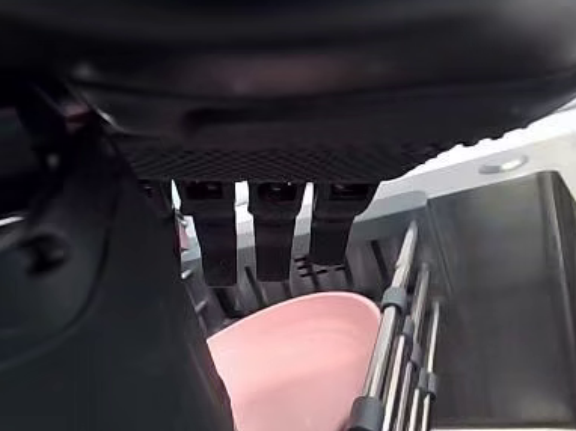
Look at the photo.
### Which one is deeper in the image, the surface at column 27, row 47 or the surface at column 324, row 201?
The surface at column 324, row 201

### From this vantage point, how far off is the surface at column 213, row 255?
181 mm

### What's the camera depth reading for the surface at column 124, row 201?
58 mm

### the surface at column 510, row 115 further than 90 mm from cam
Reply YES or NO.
NO

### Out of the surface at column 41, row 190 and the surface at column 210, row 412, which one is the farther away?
The surface at column 210, row 412

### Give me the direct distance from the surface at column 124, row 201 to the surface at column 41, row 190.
11 mm

